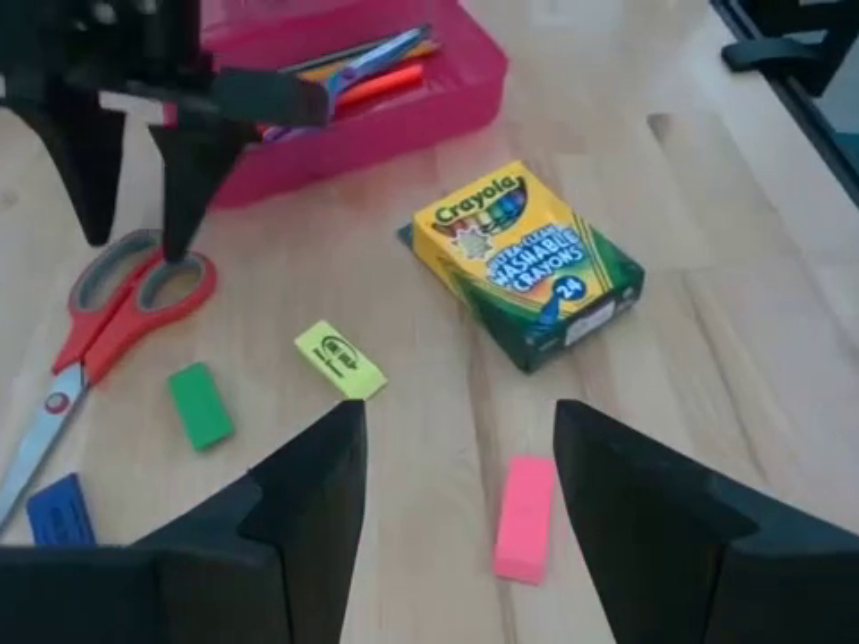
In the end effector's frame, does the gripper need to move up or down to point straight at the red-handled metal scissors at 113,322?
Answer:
down
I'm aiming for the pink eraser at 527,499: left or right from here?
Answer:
right
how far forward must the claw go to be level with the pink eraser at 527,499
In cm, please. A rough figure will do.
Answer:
10 cm
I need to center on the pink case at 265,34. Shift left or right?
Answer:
left
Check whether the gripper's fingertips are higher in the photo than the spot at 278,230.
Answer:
no
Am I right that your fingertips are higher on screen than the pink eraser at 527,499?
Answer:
yes
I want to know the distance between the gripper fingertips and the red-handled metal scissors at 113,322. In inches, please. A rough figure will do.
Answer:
10 in
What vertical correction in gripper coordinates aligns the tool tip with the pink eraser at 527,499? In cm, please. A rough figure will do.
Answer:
9 cm down
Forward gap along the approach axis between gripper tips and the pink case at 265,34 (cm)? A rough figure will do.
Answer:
36 cm
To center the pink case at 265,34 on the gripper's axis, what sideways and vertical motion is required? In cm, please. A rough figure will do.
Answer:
12 cm left, 11 cm up
